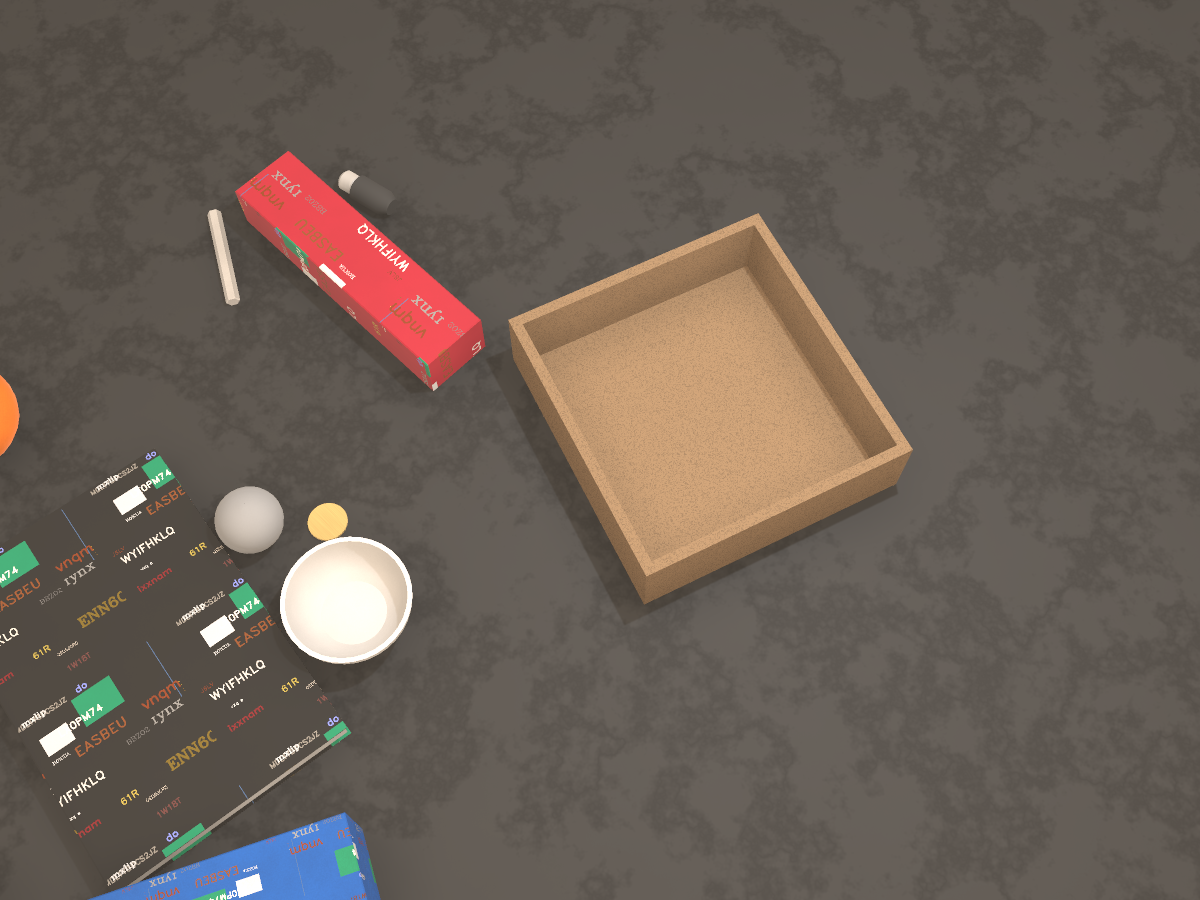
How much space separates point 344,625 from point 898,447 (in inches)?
14.35

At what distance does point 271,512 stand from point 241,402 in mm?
108

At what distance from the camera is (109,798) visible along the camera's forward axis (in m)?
0.79

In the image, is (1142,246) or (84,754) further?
(1142,246)

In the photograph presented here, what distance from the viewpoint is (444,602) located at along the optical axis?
85.4cm

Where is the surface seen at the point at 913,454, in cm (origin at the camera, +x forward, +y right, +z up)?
(89.6, 20.9, -0.3)

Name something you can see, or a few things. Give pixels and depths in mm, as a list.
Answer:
- box (362, 270): 914 mm
- bowl (346, 600): 851 mm

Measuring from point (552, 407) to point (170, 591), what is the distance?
0.873 ft

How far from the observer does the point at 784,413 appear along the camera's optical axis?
906 millimetres

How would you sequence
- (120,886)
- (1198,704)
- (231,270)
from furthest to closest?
(231,270) → (1198,704) → (120,886)

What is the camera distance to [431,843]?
2.600ft

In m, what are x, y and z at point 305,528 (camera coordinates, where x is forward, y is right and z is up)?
(0.876, -0.192, -0.051)

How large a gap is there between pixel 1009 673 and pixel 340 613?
420 mm

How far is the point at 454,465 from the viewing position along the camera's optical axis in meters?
0.89

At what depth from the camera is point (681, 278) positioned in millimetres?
925

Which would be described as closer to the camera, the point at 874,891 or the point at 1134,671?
the point at 874,891

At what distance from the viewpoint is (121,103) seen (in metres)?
1.02

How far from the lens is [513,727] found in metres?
0.82
